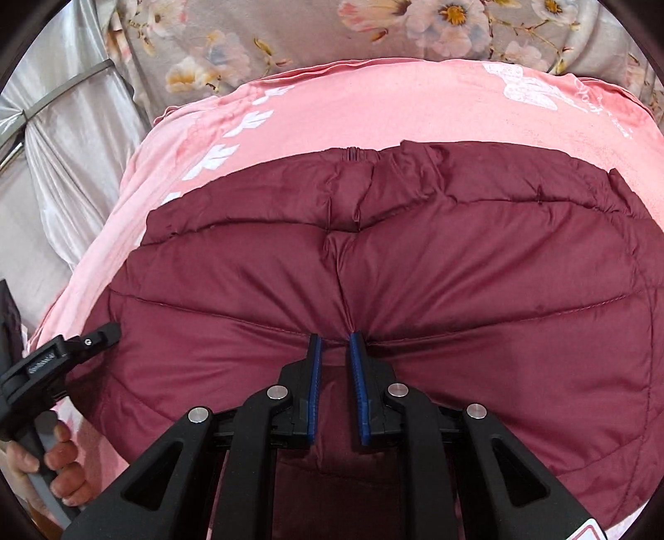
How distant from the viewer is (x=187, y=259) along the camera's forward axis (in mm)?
154

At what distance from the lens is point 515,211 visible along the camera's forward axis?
0.352 ft

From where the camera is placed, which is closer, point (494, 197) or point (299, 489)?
point (299, 489)

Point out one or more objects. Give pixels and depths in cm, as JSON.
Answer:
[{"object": "pink blanket", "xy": [373, 104], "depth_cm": 34.1}, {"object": "jacket", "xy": [456, 258], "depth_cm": 10.5}]

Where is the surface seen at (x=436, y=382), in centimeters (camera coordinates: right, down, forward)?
(4.1, 4.2, 9.1)

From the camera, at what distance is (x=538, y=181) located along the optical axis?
0.109m

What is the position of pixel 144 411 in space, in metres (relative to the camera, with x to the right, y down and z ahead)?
(-0.119, 0.084, 0.112)

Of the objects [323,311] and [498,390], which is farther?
[323,311]

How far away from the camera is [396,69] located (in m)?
0.411

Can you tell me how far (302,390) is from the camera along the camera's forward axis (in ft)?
0.259

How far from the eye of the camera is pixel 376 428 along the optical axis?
0.064m

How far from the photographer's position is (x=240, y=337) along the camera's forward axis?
12.4 cm

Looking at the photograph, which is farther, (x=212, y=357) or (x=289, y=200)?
(x=289, y=200)

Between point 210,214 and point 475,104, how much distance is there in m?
0.385

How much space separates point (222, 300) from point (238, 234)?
4.2 centimetres

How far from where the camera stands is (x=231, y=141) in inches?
16.78

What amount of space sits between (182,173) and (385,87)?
42.9 cm

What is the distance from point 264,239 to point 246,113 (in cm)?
55.0
